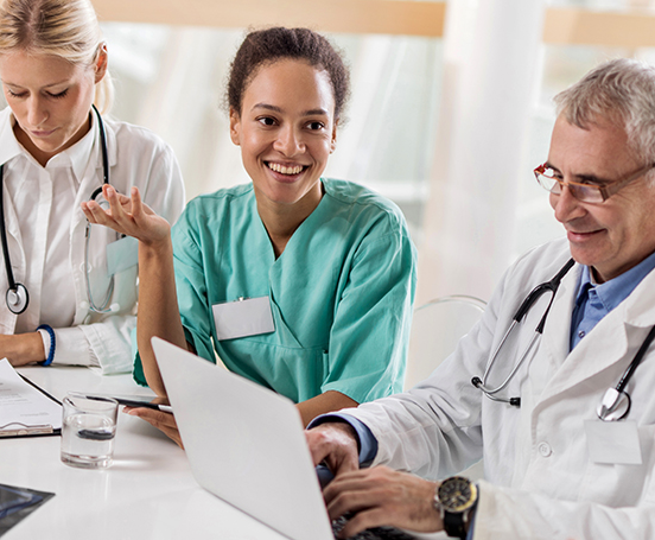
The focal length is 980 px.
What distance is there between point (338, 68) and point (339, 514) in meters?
1.13

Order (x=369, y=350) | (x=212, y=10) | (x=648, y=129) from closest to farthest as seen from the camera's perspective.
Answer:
(x=648, y=129), (x=369, y=350), (x=212, y=10)

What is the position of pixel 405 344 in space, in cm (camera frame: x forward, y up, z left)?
(212, -16, -17)

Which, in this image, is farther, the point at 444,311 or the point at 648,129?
the point at 444,311

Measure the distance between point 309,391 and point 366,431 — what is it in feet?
1.61

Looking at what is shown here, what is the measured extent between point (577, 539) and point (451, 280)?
244cm

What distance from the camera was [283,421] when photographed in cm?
122

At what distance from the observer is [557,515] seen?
133cm

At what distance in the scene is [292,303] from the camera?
2.14m

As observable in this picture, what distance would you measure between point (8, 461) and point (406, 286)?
2.89 ft

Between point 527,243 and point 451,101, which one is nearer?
point 451,101

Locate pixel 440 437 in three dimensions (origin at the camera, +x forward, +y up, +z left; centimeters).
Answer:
(180, -31, -21)

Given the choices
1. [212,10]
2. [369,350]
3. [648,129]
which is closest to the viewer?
[648,129]

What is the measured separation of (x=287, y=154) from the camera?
6.77 ft

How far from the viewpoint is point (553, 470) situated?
1552 millimetres

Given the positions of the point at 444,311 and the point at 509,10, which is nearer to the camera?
the point at 444,311

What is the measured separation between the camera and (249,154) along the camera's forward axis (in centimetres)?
213

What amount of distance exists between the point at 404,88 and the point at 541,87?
1012 mm

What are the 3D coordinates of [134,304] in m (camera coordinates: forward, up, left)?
(2.43, -0.09, 0.48)

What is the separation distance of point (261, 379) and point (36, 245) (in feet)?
2.15

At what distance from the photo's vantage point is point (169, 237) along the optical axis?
2.10 m

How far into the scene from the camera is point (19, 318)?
233 cm

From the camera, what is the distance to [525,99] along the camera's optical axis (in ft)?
11.7
